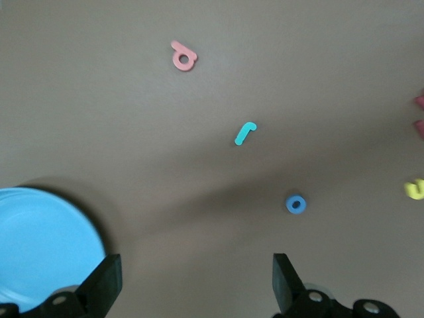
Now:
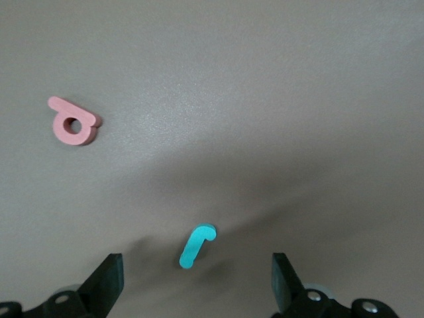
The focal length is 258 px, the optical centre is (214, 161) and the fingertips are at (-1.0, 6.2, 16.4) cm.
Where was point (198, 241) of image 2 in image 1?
[246, 130]
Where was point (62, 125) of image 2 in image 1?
[178, 58]
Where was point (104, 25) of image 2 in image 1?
out of view
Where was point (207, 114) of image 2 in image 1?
[257, 59]
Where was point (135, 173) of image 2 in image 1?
[214, 90]
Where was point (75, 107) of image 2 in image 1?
[186, 48]
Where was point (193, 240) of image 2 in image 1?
[244, 129]
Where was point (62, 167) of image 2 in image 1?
[174, 83]
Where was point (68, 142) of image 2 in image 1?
[180, 68]
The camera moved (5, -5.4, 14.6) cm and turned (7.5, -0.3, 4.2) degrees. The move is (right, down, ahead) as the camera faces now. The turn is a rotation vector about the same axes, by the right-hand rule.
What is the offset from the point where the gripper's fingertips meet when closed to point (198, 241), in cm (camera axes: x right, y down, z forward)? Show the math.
Match in image 1: (246, 130)
Lens distortion: small
Corrected for the turn = (246, 130) rotated by (-7.5, 0.3, -4.2) degrees = (246, 162)
Disparity in y = 162 - 241 = -79 px
Pixels from centre = 162 - 161 = 1 px
Depth = (focal length × move down - pixels from centre × move ahead) / disparity = (258 × (-5.4) - 1 × 14.6) / (-79) = (-1393.2 - 14.6) / (-79) = -1407.8 / (-79) = 17.8 cm
Right of the camera = (x - centre x) × depth / focal length = (198 - 214) × 17.8 / 258 = -1.1 cm
Down from the camera = (y - centre y) × depth / focal length = (241 - 161) × 17.8 / 258 = 5.5 cm
Offset = (right, down, depth) - fingertips = (-1.1, 5.5, 17.8) - (-1.0, 6.2, 16.4) = (-0.1, -0.7, 1.4) cm
Between the fingers? maybe
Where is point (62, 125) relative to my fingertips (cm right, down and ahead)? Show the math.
Match in image 1: (178, 58)
Lens distortion: small
Corrected for the turn = (178, 58) rotated by (-7.5, 0.3, -4.2) degrees = (175, 98)
Disparity in x = 175 - 62 = 113 px
Pixels from centre = 175 - 214 = -39 px
Depth = (focal length × move right - pixels from centre × move ahead) / disparity = (258 × 5 - (-39) × 14.6) / 113 = (1290 - (-569.4)) / 113 = 1859.4 / 113 = 16.5 cm
Right of the camera = (x - centre x) × depth / focal length = (62 - 214) × 16.5 / 258 = -9.7 cm
Down from the camera = (y - centre y) × depth / focal length = (125 - 161) × 16.5 / 258 = -2.3 cm
Offset = (right, down, depth) - fingertips = (-9.7, -2.3, 16.5) - (-1.0, 6.2, 16.4) = (-8.7, -8.5, 0.1) cm
Between the fingers? no
